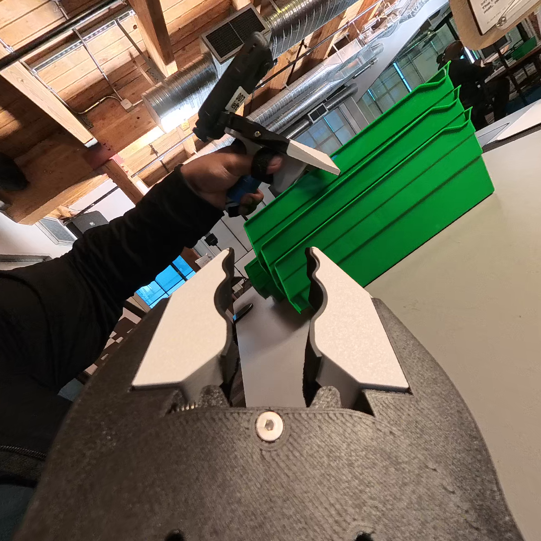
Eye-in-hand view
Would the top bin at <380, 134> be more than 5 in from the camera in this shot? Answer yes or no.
yes
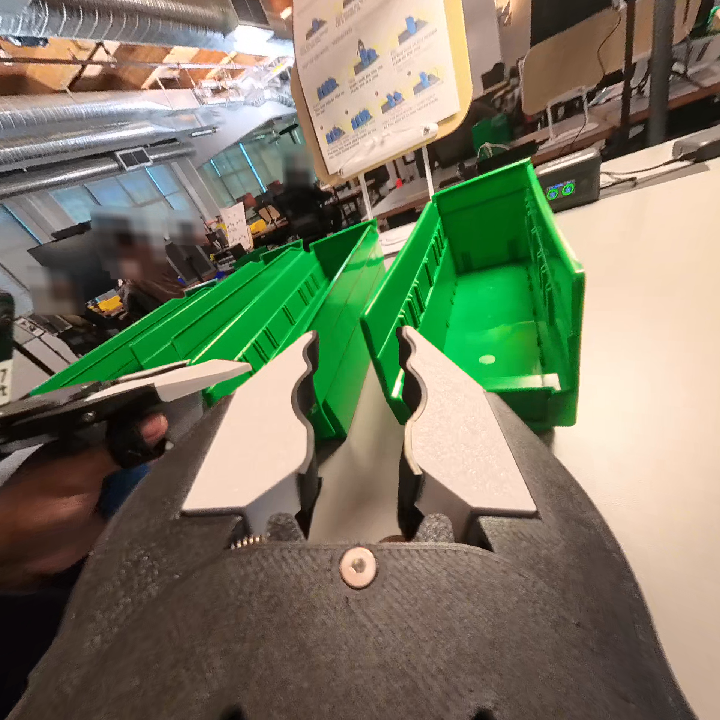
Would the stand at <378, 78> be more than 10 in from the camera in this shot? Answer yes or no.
yes
